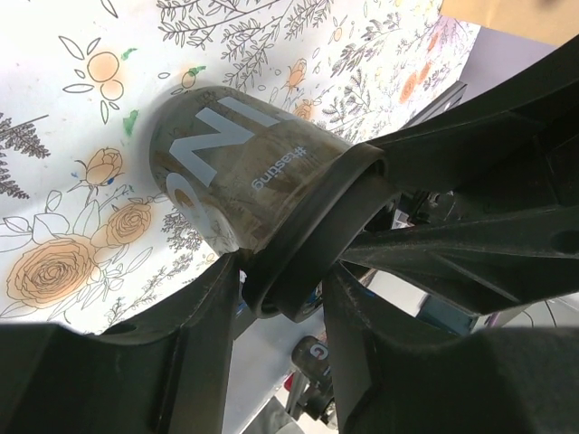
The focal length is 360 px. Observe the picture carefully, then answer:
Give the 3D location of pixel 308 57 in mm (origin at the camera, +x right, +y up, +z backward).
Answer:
(17, 109, -237)

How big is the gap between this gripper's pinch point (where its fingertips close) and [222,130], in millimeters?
62

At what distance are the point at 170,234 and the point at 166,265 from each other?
0.03 metres

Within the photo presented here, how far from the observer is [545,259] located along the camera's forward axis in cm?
14.2

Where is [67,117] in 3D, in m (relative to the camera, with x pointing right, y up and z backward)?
(-0.084, 0.040, -0.137)

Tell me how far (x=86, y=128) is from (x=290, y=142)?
0.09m

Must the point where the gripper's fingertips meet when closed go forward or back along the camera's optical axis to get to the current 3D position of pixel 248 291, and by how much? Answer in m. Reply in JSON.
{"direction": "back", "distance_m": 0.024}

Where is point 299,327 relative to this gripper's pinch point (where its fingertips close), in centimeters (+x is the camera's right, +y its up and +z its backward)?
(3.3, -17.8, -49.7)

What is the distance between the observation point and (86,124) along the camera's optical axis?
5.68 inches

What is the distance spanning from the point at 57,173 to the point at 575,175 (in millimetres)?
213

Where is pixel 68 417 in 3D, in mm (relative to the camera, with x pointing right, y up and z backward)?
(-22, -20, -36)

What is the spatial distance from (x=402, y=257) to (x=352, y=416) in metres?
0.08

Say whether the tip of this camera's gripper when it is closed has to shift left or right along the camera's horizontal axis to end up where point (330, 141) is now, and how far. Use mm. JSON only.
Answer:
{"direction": "right", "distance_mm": 21}

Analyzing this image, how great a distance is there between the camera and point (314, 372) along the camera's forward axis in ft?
2.23

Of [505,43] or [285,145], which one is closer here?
[285,145]

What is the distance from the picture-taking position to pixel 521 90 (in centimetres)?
14.4

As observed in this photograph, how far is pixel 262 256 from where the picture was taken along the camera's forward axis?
12.1 centimetres

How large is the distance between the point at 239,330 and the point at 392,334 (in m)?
0.35

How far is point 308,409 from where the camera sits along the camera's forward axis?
994 millimetres

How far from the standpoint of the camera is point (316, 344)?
0.70 m

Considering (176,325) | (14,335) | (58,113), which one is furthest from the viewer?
(58,113)

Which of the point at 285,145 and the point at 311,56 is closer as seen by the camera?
the point at 285,145

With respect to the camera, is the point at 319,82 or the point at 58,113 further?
the point at 319,82

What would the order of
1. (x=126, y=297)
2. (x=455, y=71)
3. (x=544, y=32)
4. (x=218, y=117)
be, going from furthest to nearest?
(x=455, y=71) > (x=544, y=32) > (x=126, y=297) > (x=218, y=117)

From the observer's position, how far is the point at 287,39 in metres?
0.21

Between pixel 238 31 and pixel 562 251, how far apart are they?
0.559 feet

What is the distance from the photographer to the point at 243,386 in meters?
0.55
